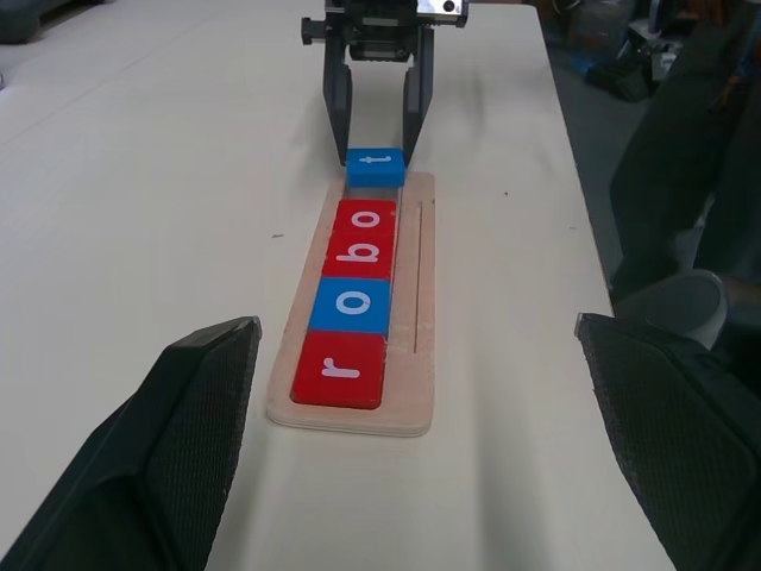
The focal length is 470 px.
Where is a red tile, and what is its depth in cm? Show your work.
Pixel: (341, 365)
Opposite edges: (298, 366), (384, 373)
Size in pixels = √((384 − 298)² + (373 − 366)²) = 86 px
Real size ≈ 3.3 cm
Distance from the camera = focal length × real size ÷ size in pixels = 470 × 3.3 ÷ 86 = 18.0 cm
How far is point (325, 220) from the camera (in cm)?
26.2
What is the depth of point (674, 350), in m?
0.074
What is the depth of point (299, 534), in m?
0.144
